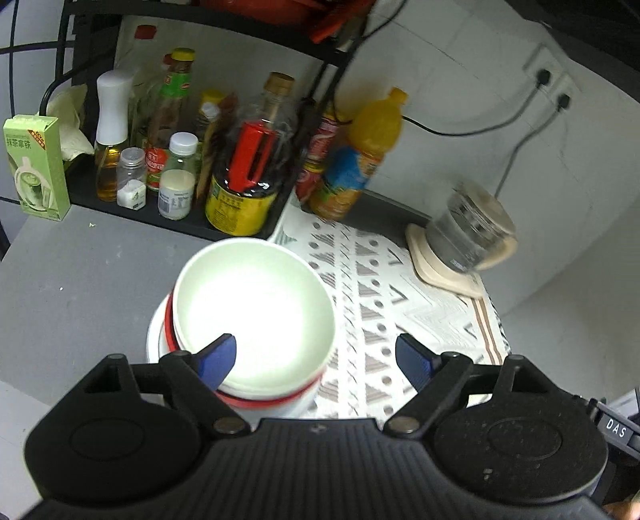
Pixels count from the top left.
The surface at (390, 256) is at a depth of 566 mm.
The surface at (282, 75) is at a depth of 296 mm.
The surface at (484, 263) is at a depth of 613 mm.
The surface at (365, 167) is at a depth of 471 mm.
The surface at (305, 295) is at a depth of 291 mm.
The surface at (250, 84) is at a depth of 422 mm.
